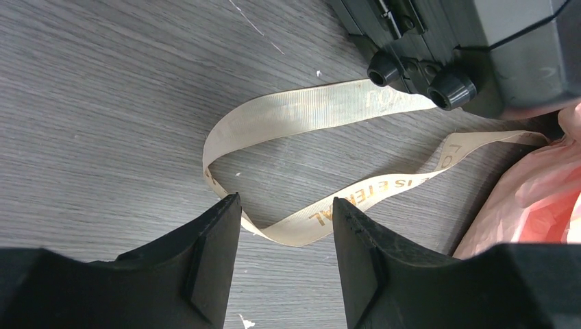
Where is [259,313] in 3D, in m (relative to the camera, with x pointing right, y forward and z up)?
(-0.024, 0.225, -0.113)

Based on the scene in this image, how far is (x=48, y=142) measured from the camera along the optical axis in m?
0.13

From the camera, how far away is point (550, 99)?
9.6 cm

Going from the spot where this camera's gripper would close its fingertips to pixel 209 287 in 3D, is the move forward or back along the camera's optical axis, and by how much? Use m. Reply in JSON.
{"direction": "back", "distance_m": 0.058}

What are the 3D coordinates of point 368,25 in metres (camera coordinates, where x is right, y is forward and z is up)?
(0.035, 0.133, 0.063)

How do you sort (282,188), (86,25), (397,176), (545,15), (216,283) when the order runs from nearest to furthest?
1. (545,15)
2. (216,283)
3. (86,25)
4. (282,188)
5. (397,176)

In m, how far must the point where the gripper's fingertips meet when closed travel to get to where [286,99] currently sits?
0.06

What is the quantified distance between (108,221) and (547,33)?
19.4cm

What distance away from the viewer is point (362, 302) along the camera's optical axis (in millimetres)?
87

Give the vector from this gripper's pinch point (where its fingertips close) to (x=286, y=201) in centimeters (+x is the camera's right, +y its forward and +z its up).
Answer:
(0.0, 4.4, -0.6)

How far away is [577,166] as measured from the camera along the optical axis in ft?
0.72

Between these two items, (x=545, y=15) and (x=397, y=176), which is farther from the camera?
(x=397, y=176)

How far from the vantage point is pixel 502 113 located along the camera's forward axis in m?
0.11

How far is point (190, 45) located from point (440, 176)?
211mm

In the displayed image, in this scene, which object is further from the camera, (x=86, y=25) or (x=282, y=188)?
(x=282, y=188)

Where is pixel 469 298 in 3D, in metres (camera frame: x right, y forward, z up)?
(0.025, 0.041, -0.019)

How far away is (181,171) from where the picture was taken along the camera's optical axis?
0.525 feet

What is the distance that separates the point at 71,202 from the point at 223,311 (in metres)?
0.10

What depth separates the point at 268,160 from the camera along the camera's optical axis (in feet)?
0.58

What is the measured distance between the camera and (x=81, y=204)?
0.482 ft

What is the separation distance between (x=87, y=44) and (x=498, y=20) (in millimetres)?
150

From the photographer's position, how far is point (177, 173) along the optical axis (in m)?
0.16

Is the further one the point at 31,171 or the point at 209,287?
the point at 31,171

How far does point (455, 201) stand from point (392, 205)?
0.07 metres

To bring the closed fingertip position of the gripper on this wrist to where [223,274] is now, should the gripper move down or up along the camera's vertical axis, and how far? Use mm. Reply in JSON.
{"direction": "down", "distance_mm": 23}

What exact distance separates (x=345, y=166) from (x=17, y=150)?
6.82 inches

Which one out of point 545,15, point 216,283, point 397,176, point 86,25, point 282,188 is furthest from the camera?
point 397,176
